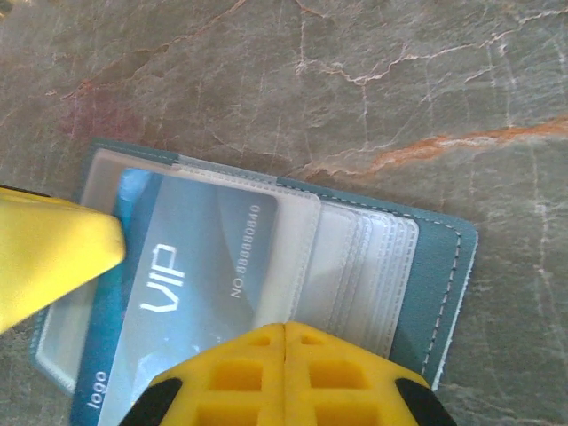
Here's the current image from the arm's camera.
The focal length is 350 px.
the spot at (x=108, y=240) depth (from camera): 4.1 inches
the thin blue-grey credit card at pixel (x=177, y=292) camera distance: 4.0 inches
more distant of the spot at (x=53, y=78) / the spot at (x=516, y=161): The spot at (x=53, y=78)
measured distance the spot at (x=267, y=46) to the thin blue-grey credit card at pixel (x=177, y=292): 3.9 inches
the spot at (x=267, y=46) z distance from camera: 5.4 inches
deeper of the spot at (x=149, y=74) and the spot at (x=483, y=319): The spot at (x=149, y=74)
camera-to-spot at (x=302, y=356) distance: 2.8 inches
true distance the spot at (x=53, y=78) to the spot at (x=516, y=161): 10.7 inches
